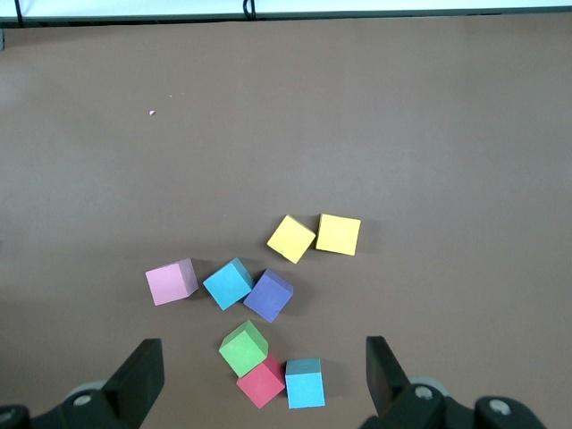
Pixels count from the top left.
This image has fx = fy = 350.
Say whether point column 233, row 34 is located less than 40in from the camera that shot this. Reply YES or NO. YES.
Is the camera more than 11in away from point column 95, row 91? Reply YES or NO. YES.
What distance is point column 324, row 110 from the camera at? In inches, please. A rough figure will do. Around 25in.
